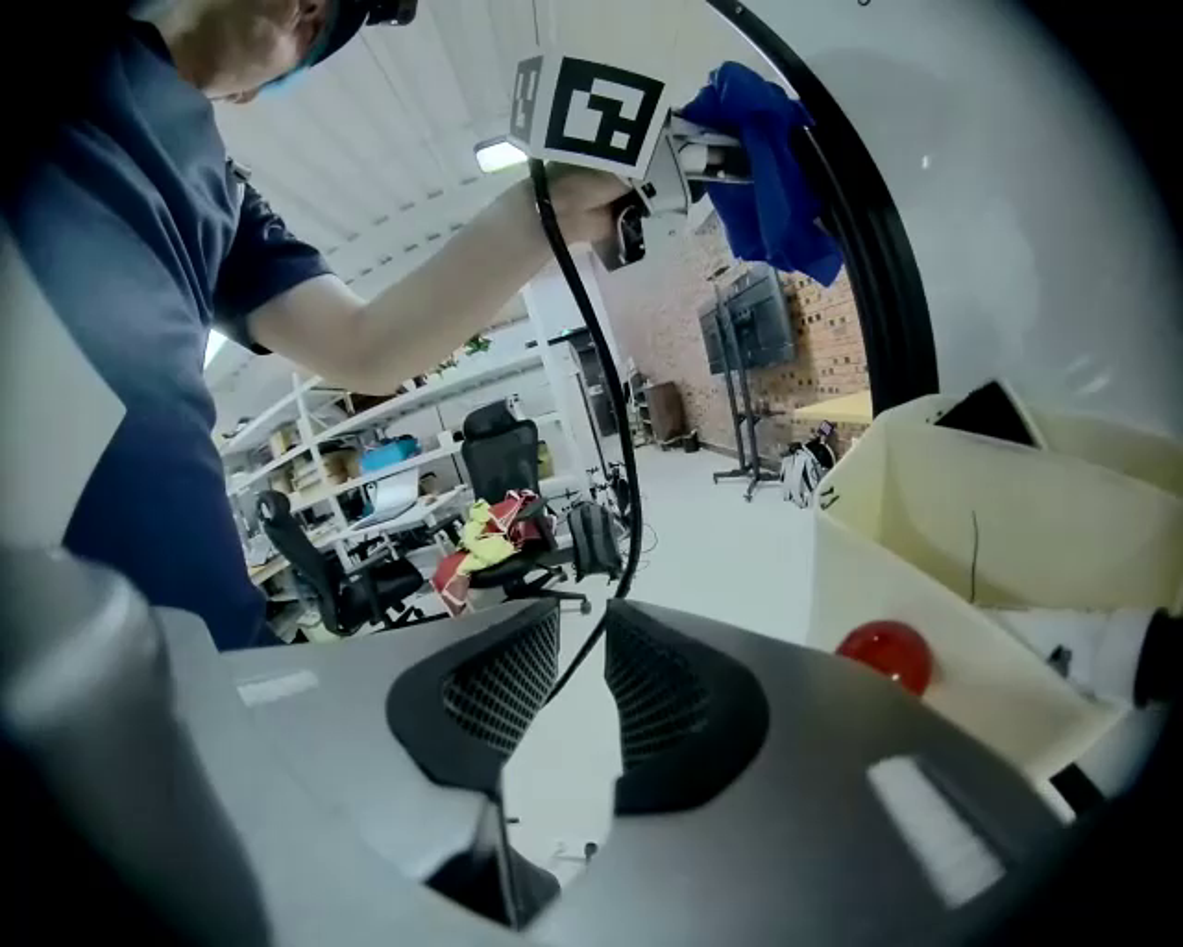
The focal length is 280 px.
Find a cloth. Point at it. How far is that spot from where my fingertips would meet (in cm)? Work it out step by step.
Where the fingertips would meet: at (564, 600), depth ≈ 10.7 cm
Cloth: at (494, 533), depth ≈ 124.0 cm
Forward = object depth - fingertip depth = 124.0 - 10.7 = 113.3 cm
Right of the fingertips ≈ -39.2 cm
Down from the fingertips ≈ 24.7 cm
Distance = √(forward² + right² + down²) = √(113.3² + (-39.2)² + 24.7²) = 122.4 cm
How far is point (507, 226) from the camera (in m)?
0.166
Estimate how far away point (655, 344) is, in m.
4.075
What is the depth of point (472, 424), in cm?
152.5
